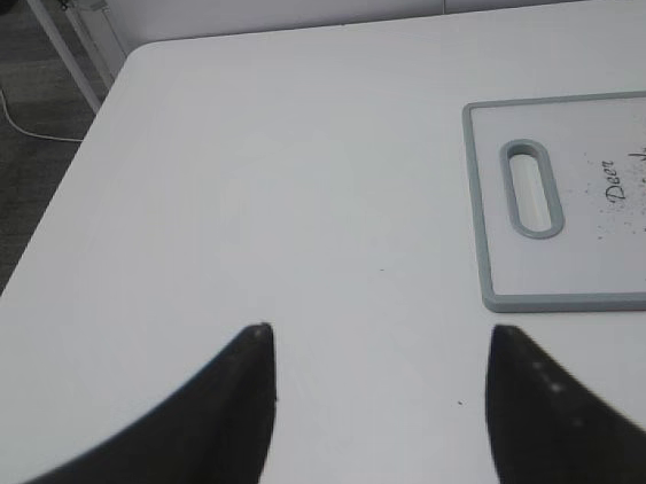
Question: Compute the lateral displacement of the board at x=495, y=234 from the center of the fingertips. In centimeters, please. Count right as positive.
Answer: 9.2

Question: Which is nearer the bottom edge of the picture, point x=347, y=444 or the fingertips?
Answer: point x=347, y=444

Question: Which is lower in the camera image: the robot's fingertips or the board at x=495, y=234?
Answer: the robot's fingertips

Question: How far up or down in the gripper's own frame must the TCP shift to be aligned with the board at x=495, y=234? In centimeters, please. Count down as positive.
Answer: 9.3

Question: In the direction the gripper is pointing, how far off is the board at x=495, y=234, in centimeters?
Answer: 30.2

